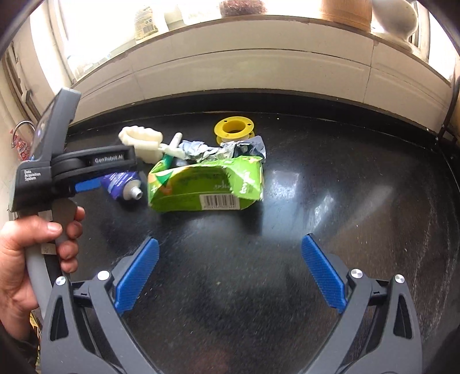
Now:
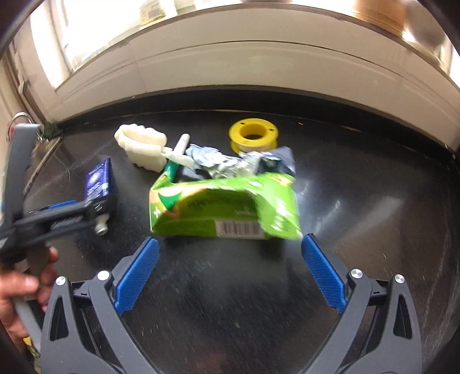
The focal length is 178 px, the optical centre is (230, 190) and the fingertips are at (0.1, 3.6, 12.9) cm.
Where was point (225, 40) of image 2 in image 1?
[213, 51]
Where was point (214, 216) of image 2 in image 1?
[199, 191]
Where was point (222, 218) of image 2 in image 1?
[205, 193]
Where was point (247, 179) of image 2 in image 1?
[223, 160]
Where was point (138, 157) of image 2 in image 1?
[139, 151]
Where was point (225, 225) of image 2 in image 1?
[208, 198]
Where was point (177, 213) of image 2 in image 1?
[169, 189]
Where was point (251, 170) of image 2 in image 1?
[227, 155]
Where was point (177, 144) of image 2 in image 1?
[171, 141]
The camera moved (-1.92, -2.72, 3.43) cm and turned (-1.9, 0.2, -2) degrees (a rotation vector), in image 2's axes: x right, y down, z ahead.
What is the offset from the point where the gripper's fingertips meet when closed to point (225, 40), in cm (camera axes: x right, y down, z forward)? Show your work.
Match in image 1: (213, 51)
Lens distortion: too large to triangulate
Estimated depth: about 18.4 cm
Right of the camera: about -0.7 cm
Down from the camera: about -20.9 cm
From the fingertips = (right, down, depth) - fingertips = (-0.7, -20.9, 18.4) - (0.1, 3.6, 12.9) = (-0.8, -24.5, 5.5) cm
Between the fingers? no
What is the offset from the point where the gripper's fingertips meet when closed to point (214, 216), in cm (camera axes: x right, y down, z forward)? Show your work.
Match in image 1: (199, 191)
Lens distortion: small
With the camera's turn undone = (199, 191) rotated by (1.9, -0.2, 2) degrees = (198, 184)
Shift in y = 184 - 216 = -32 px
Pixels from centre = 184 - 190 = -6 px
Depth = (focal length * move down - pixels from centre * move ahead) / shift = (178 * (-2.72) - (-6) * 3.43) / (-32) = (-484.16 - (-20.58)) / (-32) = -463.58 / (-32) = 14.5 cm
Right of the camera = (x - centre x) * depth / focal length = (214 - 230) * 14.5 / 178 = -1.3 cm
Down from the camera = (y - centre y) * depth / focal length = (216 - 190) * 14.5 / 178 = 2.1 cm
From the fingertips = (right, down, depth) - fingertips = (-1.3, 2.1, 14.5) - (0.1, 3.6, 12.9) = (-1.4, -1.5, 1.6) cm
Between the fingers? no
